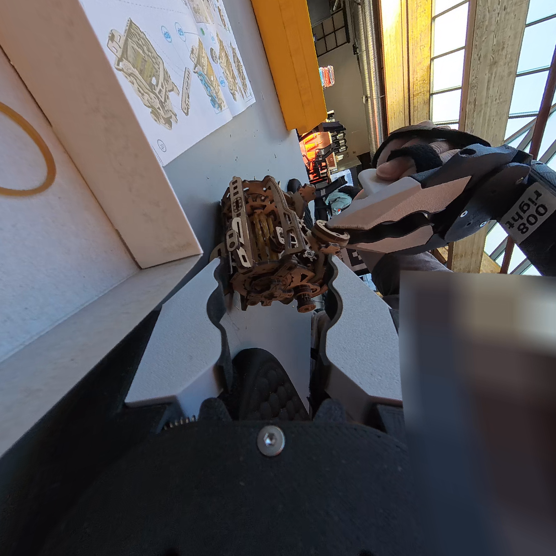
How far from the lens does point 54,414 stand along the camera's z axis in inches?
2.66

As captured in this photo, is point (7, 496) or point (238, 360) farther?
point (238, 360)

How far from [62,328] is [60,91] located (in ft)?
0.246

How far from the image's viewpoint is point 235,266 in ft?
0.446

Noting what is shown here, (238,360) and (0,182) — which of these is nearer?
(0,182)

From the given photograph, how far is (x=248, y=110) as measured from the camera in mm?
311

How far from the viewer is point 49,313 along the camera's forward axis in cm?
7.1

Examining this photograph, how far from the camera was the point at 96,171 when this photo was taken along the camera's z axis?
0.281ft

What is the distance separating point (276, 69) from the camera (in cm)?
52.1

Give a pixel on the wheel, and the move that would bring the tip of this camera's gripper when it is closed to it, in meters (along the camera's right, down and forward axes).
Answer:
(329, 233), offset (0.035, -0.016, 0.003)

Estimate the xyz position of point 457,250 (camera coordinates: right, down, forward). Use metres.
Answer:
(3.655, -0.553, 4.760)

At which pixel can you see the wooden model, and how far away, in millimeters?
(264,240), 145 millimeters

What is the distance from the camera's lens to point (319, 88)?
1.723 ft

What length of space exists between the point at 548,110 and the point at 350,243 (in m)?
5.616

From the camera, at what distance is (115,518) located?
4.0 centimetres

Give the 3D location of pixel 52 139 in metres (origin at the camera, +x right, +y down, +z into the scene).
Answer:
(-0.078, -0.048, 0.080)

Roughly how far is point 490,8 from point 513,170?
16.279ft

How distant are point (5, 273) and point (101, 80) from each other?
6.3 cm

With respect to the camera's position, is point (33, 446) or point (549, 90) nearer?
point (33, 446)
